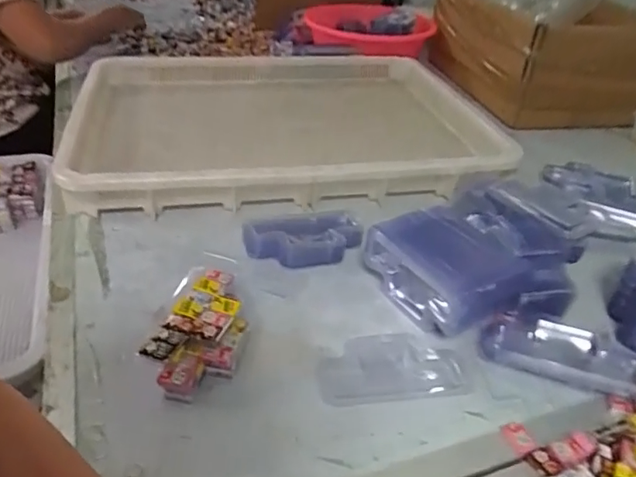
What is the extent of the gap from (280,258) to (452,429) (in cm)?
25.9

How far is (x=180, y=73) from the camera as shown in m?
0.968

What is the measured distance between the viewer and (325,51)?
104.6 cm

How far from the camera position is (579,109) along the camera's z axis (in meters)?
0.943

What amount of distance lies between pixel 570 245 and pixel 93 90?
2.614ft

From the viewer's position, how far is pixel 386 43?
1036mm

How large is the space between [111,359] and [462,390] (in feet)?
1.042

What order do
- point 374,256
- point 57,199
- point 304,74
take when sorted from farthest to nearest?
point 304,74 > point 57,199 > point 374,256

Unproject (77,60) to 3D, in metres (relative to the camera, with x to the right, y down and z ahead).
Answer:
(-0.525, -0.389, 1.135)

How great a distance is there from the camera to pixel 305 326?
0.530 m

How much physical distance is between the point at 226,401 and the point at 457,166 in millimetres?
434

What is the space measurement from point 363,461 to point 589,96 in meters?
0.794

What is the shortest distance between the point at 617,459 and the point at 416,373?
6.49 inches

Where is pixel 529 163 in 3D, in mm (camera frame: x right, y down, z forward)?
(407, -144, 1030)

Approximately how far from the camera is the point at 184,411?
1.447 ft

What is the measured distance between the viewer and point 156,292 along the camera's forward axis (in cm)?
56.1

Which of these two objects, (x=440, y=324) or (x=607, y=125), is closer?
(x=440, y=324)

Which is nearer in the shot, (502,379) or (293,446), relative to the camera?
(293,446)

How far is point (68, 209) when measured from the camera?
65.1 centimetres

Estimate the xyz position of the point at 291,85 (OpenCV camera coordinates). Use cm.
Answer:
(-4.9, -28.4, 98.0)

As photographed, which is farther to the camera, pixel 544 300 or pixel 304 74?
pixel 304 74

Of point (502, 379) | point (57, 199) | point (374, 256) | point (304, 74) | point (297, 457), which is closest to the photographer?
point (297, 457)

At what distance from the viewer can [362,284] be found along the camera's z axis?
598 mm
